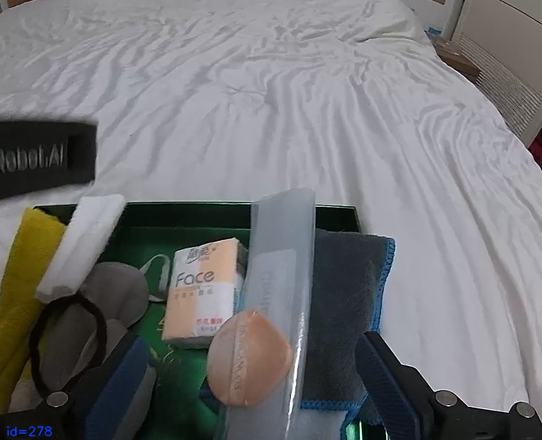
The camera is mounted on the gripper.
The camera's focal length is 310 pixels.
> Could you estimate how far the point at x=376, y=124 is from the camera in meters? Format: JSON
{"estimate_m": 0.395}
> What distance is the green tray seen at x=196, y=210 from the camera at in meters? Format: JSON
{"estimate_m": 0.259}
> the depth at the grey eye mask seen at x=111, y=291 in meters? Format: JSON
{"estimate_m": 0.204}
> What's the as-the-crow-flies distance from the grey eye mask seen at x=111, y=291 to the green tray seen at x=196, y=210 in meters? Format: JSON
{"estimate_m": 0.097}
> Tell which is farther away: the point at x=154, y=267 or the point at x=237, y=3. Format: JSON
{"estimate": "point at x=237, y=3"}
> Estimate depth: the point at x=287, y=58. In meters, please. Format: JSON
{"estimate_m": 0.512}
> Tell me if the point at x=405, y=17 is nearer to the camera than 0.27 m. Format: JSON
{"estimate": false}
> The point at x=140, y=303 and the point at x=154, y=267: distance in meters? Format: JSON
{"estimate_m": 0.036}
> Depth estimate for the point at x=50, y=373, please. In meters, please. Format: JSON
{"estimate_m": 0.149}
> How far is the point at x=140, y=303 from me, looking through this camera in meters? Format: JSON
{"estimate_m": 0.219}
